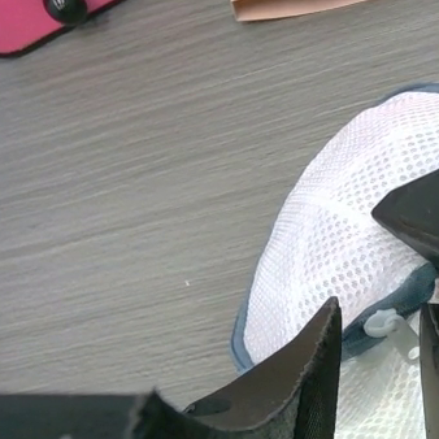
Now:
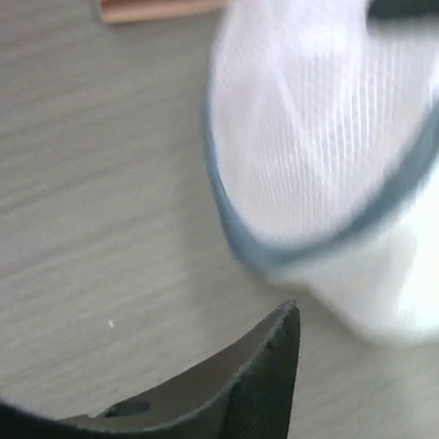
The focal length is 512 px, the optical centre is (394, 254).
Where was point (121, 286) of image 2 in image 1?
[201, 252]
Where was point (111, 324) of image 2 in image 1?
[187, 283]
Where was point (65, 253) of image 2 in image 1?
[169, 217]
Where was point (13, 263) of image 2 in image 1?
[133, 218]
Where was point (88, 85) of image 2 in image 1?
[217, 75]
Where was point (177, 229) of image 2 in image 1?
[255, 210]
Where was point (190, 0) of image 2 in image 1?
[312, 1]
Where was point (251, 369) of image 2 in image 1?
on the gripper
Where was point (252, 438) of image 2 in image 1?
on the gripper
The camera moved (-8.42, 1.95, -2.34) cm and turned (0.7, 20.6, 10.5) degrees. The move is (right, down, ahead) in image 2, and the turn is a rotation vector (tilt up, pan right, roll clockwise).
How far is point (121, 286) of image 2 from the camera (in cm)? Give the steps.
In image 1: (201, 252)
Lens distortion: small
Without the rotation = (201, 252) rotated by (-0.7, -20.6, -10.5) degrees = (-49, 322)
Parallax in x = -49 - 121 = -170 px
Pixels from centre = -49 - 394 = -443 px
Depth = (focal length × move right - pixels from centre × move ahead) / parallax = (512 × (-8.42) - (-443) × (-2.34)) / (-170) = (-4311.04 - 1036.62) / (-170) = -5347.66 / (-170) = 31.5 cm
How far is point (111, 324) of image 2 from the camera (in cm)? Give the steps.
In image 1: (187, 283)
Lens distortion: small
Without the rotation = (187, 283) rotated by (-0.7, -20.6, -10.5) degrees = (-63, 364)
Parallax in x = -63 - 111 = -174 px
Pixels from centre = -63 - 394 = -457 px
Depth = (focal length × move right - pixels from centre × move ahead) / parallax = (512 × (-8.42) - (-457) × (-2.34)) / (-174) = (-4311.04 - 1069.38) / (-174) = -5380.42 / (-174) = 30.9 cm
